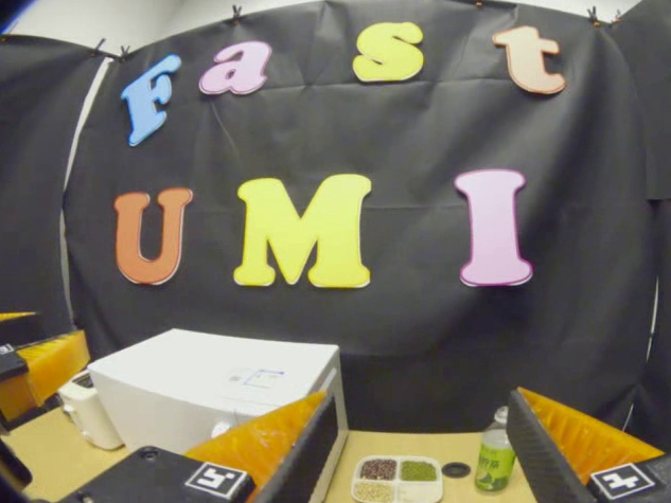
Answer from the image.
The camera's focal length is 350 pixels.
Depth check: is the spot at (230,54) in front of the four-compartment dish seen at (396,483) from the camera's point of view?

no

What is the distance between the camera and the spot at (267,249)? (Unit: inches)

34 inches

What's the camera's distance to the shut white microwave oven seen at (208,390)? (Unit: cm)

44 centimetres

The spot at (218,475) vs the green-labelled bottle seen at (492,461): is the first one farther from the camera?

no

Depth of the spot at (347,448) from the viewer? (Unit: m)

0.61 metres

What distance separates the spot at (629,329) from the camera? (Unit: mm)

572 millimetres

